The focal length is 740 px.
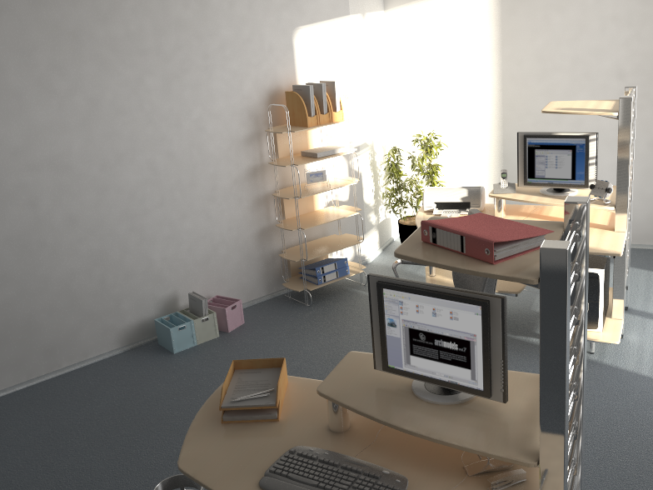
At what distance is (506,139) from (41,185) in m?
3.95

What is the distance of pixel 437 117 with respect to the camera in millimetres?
6796

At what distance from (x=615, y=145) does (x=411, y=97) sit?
184 centimetres

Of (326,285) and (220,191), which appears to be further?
(326,285)

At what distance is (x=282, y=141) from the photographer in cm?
575

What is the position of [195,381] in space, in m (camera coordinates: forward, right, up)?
(4.78, -0.85, -0.88)

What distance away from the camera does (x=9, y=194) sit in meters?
4.63

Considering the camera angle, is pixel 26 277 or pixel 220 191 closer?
pixel 26 277

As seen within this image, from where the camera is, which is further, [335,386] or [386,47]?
[386,47]

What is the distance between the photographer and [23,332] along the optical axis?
15.9 ft

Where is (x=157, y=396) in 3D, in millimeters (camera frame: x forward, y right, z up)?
(4628, -1055, -946)

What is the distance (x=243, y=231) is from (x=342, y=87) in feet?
4.81

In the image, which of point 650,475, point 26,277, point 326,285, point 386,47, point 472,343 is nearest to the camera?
point 472,343

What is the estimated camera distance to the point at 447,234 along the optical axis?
2.28 metres

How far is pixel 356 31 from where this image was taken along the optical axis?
6141 mm

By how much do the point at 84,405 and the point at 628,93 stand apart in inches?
157

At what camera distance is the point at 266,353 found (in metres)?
5.07

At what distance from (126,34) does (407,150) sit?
9.95 ft

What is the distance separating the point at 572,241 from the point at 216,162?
3.60 metres

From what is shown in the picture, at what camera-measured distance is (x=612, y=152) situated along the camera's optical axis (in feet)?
20.5

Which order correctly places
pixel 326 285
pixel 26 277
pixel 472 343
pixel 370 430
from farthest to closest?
pixel 326 285 > pixel 26 277 > pixel 370 430 > pixel 472 343

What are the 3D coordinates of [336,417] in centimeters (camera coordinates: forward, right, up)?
(270, 3, -63)

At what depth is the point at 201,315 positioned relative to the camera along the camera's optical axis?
5.33 m
